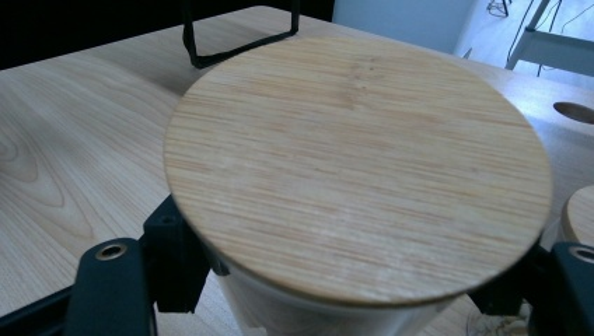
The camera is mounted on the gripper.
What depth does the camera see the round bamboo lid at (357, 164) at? It's 7.0 cm away.
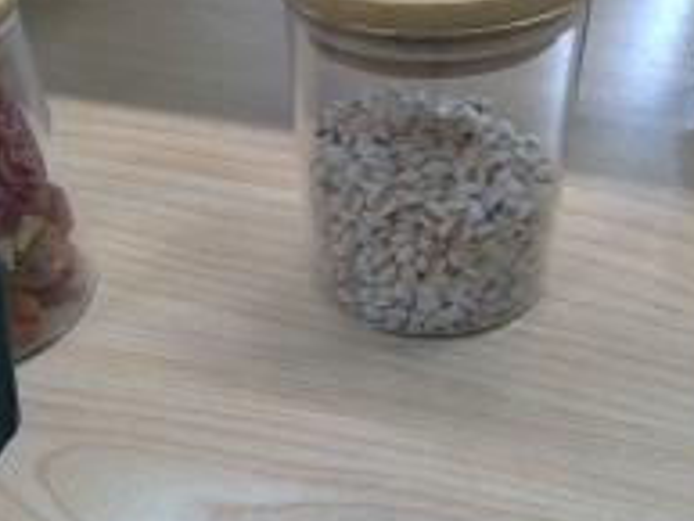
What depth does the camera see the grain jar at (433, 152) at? It's 17.0 cm away.
